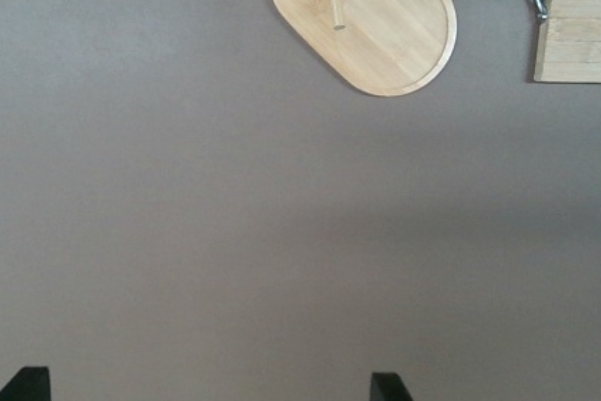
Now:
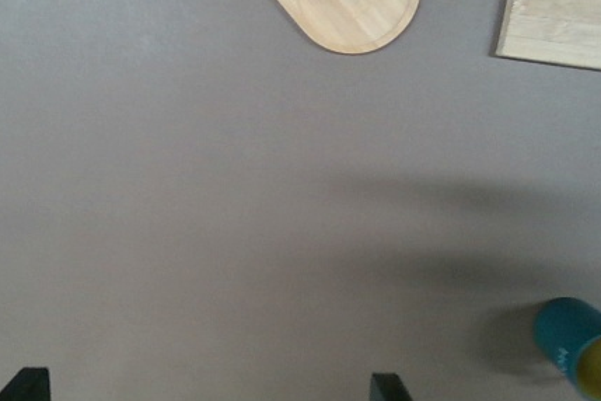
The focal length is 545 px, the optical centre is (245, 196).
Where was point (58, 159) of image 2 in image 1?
[111, 229]
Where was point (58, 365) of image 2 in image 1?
out of view
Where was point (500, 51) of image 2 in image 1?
[538, 77]
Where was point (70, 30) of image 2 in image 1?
[112, 102]
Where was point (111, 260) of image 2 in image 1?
[174, 321]
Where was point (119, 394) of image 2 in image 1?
out of view
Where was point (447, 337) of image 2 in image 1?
[511, 354]
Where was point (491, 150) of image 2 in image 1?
[536, 172]
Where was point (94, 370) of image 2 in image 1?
out of view
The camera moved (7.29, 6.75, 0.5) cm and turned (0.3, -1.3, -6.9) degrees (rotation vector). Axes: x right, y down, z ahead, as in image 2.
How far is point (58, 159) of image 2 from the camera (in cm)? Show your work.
Same point in image 1: (111, 229)
Lens distortion: small
With the camera's turn undone = (111, 229) rotated by (-0.3, 1.3, 6.9) degrees = (121, 216)
Parallax in x = 121 - 58 = 63 px
Pixels from centre = 121 - 245 = -124 px
Depth = (focal length * move right - pixels from centre * move ahead) / parallax = (545 * 7.29 - (-124) * 0.5) / 63 = (3973.05 - (-62)) / 63 = 4035.05 / 63 = 64.0 cm
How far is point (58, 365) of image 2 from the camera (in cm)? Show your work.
Same point in image 1: out of view, so can't triangulate
Estimated depth: about 68.6 cm
